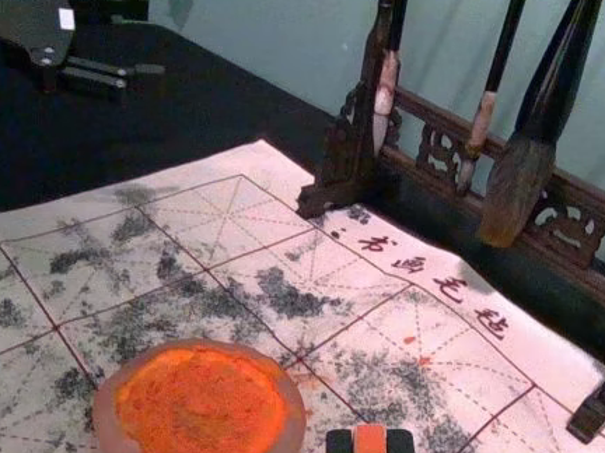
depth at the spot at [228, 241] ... 40.4 cm
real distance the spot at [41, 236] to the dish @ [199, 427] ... 21.1 cm
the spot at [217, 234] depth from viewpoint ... 41.2 cm
